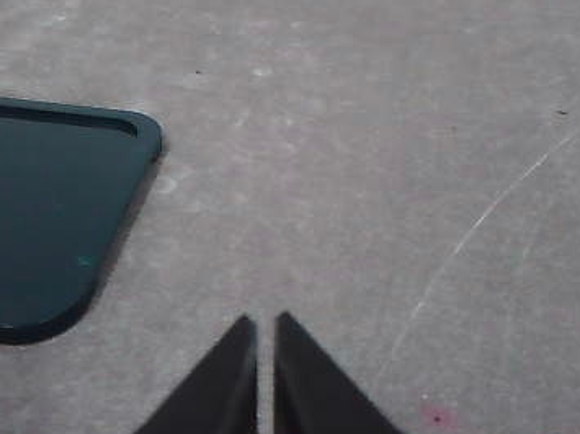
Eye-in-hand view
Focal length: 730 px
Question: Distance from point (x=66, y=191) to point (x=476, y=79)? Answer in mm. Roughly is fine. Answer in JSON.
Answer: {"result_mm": 274}

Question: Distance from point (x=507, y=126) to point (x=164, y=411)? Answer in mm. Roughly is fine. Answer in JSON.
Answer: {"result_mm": 373}

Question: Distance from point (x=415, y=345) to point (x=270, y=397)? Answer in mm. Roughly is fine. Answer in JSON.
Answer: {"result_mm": 62}

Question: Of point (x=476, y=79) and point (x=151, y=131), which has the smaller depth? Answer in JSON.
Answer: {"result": "point (x=151, y=131)"}

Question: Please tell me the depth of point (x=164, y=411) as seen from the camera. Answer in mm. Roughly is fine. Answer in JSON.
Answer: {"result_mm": 91}

